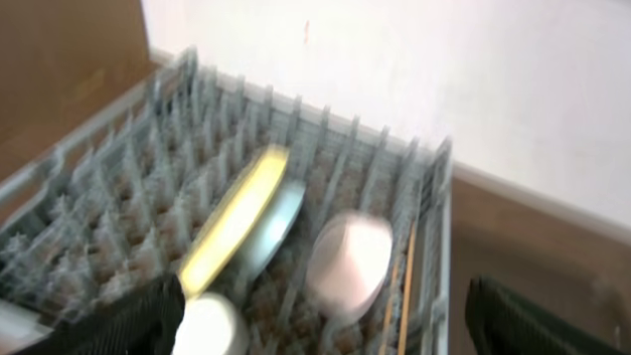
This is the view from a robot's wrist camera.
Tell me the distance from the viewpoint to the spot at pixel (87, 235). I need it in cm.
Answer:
41.2
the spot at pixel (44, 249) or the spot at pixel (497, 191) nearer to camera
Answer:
spot at pixel (44, 249)
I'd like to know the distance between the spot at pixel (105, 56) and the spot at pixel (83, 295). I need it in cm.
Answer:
47.6
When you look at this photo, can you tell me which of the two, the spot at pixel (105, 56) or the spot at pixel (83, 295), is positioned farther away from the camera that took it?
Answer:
spot at pixel (105, 56)
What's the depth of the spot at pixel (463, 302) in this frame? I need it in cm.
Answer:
46.6
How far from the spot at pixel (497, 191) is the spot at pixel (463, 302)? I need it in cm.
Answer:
27.8
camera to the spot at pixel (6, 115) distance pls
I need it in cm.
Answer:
50.7
